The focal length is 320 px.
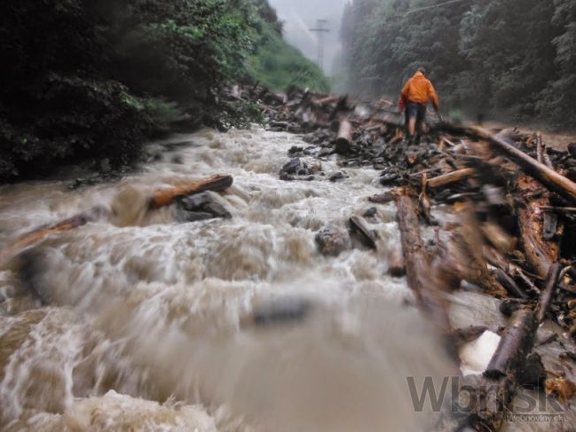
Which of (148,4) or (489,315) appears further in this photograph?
(148,4)

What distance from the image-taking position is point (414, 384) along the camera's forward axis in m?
2.16

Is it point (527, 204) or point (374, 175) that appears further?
point (374, 175)

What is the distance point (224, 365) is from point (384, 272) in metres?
1.90

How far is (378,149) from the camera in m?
7.79

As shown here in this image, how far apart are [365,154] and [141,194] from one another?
500 centimetres

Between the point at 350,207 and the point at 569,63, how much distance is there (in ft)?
35.8

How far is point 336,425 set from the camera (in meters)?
1.93

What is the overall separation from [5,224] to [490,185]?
6.25 m

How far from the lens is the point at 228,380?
2211 millimetres

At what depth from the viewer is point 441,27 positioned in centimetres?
2046

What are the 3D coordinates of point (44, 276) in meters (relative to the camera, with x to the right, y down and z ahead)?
(-2.31, 0.57, 3.05)

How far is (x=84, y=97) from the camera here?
4.66 m

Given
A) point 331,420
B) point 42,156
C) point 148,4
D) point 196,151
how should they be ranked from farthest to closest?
point 196,151 → point 148,4 → point 42,156 → point 331,420

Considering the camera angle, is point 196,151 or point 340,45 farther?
point 340,45

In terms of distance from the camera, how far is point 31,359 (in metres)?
2.21

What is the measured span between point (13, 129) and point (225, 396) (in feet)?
15.0

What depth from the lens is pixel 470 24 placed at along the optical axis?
53.8 feet

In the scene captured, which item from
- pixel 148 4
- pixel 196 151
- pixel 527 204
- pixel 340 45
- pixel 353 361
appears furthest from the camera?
pixel 340 45

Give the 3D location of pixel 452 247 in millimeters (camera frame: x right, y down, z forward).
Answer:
(1847, 358, 3616)

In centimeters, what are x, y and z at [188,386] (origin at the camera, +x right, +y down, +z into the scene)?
(-67, 115, 216)

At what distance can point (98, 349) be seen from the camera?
237cm

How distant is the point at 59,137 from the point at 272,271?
3897 millimetres
